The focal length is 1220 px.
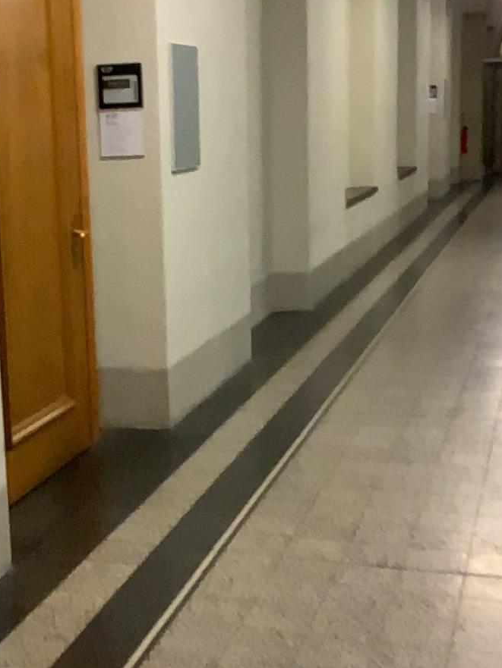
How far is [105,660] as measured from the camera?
3423mm

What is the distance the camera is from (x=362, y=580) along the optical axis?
3973 mm

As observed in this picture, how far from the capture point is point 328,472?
16.5 feet

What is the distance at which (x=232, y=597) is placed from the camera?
385 centimetres
